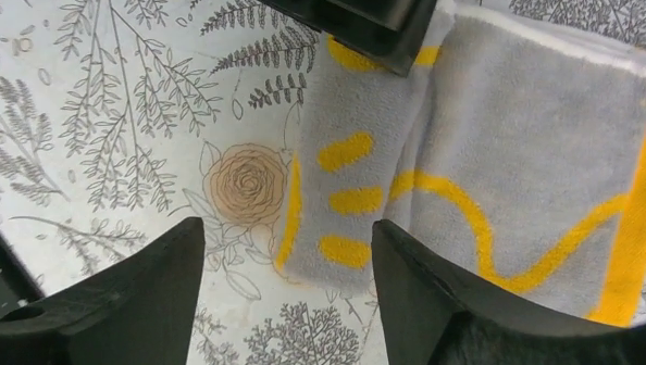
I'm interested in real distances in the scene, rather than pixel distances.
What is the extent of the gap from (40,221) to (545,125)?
0.778 feet

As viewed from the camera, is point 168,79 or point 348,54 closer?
point 348,54

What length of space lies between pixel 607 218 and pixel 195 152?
0.623ft

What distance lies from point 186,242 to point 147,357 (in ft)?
0.118

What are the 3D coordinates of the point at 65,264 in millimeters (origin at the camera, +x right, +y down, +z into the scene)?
(-124, 40, 219)

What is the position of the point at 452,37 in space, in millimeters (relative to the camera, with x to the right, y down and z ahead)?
(58, -65, 214)

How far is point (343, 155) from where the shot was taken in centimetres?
20.0

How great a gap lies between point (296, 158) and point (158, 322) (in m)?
0.121

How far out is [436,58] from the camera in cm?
21.4

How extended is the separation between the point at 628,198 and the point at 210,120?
0.191m

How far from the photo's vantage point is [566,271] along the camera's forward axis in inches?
8.75

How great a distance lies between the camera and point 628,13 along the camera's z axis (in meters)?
0.222

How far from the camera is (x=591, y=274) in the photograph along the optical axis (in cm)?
22.2

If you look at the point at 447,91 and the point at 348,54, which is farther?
the point at 447,91

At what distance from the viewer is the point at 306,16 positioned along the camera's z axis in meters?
0.114

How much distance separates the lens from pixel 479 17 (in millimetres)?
214

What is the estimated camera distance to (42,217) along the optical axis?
0.705ft

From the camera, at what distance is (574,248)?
8.75 inches

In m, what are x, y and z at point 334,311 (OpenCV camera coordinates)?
(0.005, 0.063, 0.232)

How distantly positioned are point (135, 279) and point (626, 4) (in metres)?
0.240

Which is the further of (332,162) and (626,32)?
(626,32)
